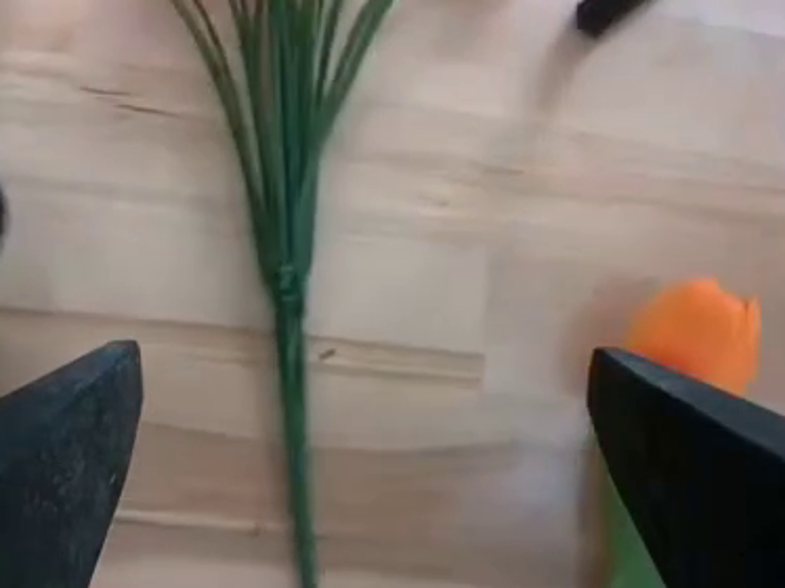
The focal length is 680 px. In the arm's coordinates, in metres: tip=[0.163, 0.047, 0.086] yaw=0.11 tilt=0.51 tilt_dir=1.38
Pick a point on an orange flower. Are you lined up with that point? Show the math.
Orange flower: pixel (697, 326)
Spot straight below the gripper: (295, 367)
Offset right in the picture ≈ 0.111 m
Offset up in the picture ≈ 0.012 m
Picture right, in the arm's axes = (cos(yaw), sin(yaw)) = (cos(0.11), sin(0.11)) = (0.994, 0.110)
Picture up, in the arm's axes = (-sin(yaw), cos(yaw)) = (-0.110, 0.994)
Move = offset right × picture right + offset up × picture up = 0.111 × (0.994, 0.110) + 0.012 × (-0.110, 0.994) = (0.109, 0.024) m
Goal = tip + move = (0.163, 0.047) + (0.109, 0.024) = (0.272, 0.071) m
Length of the move = √(0.109² + 0.024²) = 0.112 m
Lined up (within 0.02 m)? 0.112 ≥ 0.02, so no
